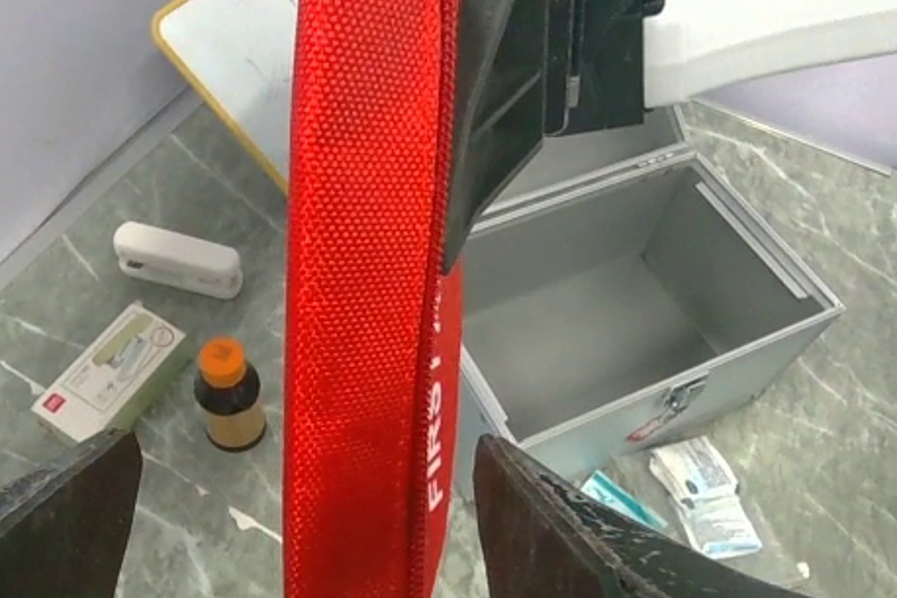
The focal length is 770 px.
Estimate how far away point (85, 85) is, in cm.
65.9
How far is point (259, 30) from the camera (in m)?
0.644
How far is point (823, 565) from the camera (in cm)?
52.2
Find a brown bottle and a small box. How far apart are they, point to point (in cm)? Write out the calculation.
Brown bottle: at (226, 387), depth ≈ 49.7 cm
Small box: at (122, 375), depth ≈ 55.4 cm
Gap across the image ≈ 8.3 cm
Depth gap = 55.4 − 49.7 = 5.7 cm
Distance = √(gap across the image² + depth gap²) = √(8.3² + 5.7²) = 10.1 cm
